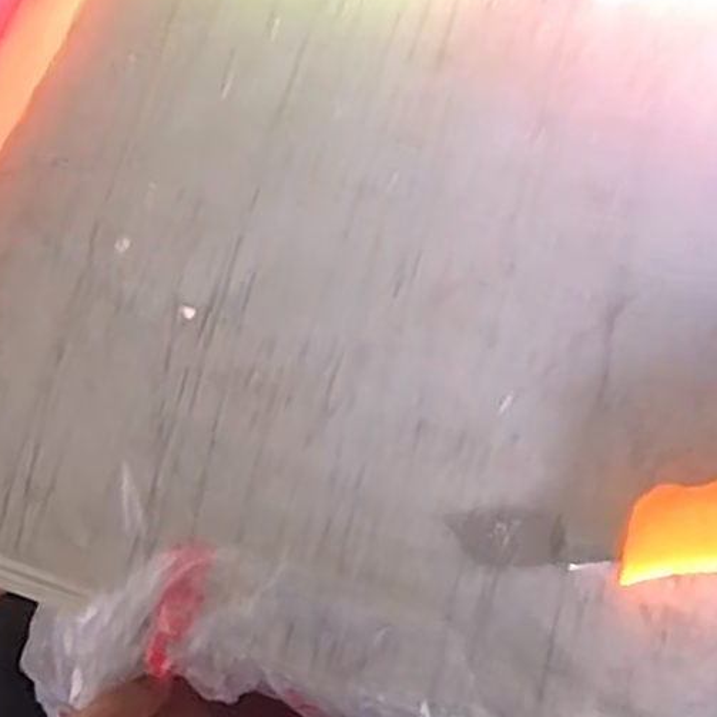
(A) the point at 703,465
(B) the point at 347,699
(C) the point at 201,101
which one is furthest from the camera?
(C) the point at 201,101

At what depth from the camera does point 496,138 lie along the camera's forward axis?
41.8cm

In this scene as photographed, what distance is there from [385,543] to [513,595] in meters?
0.047

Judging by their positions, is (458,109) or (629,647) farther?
(458,109)

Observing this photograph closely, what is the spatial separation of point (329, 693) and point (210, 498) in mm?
80

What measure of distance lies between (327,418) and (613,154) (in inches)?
6.25

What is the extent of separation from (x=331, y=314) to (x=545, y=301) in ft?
0.266

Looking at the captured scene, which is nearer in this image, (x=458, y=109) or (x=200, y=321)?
(x=200, y=321)

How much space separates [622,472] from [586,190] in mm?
115

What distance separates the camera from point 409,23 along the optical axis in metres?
0.440

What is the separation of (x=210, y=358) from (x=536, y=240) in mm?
135

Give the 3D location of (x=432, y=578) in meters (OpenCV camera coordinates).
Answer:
(0.025, 0.077, 0.350)

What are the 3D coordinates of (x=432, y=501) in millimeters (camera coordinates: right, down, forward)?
(26, 52, 359)

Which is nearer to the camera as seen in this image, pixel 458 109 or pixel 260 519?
pixel 260 519

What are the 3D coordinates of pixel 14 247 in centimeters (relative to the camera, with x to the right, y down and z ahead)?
(-13.5, -4.3, 39.1)

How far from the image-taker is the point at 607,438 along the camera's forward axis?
0.370 meters

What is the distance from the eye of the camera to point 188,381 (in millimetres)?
373

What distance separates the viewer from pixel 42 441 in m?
0.361

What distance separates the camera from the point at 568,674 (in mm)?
340

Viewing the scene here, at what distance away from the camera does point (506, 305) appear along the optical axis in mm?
389

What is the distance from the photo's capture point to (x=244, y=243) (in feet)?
1.305

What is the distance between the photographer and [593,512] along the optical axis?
35.9 centimetres

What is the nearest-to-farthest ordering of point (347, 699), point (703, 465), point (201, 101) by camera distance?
point (347, 699), point (703, 465), point (201, 101)
